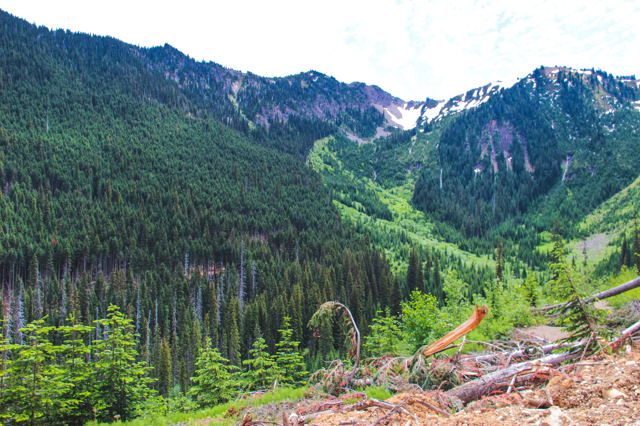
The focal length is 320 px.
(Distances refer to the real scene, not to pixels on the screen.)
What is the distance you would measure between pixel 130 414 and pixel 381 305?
69.3 meters

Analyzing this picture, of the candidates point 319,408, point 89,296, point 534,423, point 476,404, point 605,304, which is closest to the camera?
point 534,423

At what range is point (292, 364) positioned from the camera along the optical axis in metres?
24.9

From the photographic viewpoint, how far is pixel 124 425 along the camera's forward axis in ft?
39.5

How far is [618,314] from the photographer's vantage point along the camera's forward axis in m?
11.1

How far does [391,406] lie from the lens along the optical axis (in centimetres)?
634

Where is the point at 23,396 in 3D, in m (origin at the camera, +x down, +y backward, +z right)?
(6.07, -10.52, -9.77)

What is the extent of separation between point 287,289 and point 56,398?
219ft

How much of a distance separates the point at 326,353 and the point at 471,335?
41.7m

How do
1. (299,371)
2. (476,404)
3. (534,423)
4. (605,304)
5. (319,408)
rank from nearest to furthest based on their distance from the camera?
(534,423)
(476,404)
(319,408)
(299,371)
(605,304)

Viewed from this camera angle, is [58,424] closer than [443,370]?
No

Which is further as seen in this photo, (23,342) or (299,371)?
(23,342)

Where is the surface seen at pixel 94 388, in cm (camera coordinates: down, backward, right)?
(703, -1273, -901)

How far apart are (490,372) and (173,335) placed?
72273mm

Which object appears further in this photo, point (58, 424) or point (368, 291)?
point (368, 291)

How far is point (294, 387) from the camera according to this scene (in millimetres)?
17781

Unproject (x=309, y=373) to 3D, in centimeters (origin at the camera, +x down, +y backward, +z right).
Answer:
(1705, -3381, -111)

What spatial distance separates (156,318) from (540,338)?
7711 cm

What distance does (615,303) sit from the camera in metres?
24.8

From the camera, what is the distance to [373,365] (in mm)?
11867

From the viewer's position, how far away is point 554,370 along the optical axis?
6.79 meters

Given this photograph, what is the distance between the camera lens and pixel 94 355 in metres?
15.6

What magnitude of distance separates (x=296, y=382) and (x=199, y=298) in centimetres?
6294
